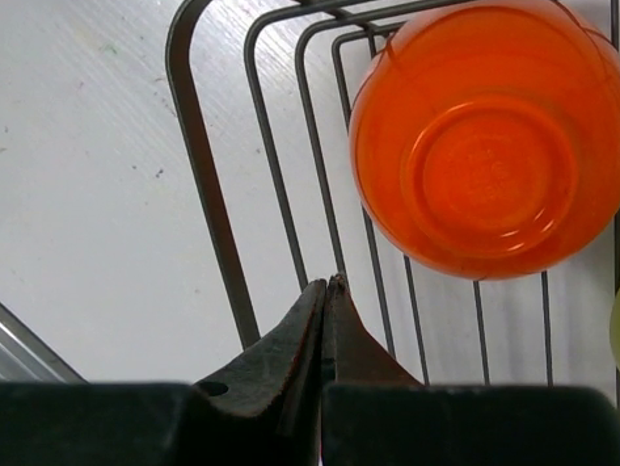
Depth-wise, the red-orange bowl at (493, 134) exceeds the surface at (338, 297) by 2.4 cm.
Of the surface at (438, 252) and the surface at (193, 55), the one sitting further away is the surface at (193, 55).
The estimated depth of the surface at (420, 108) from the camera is 15.7 cm.
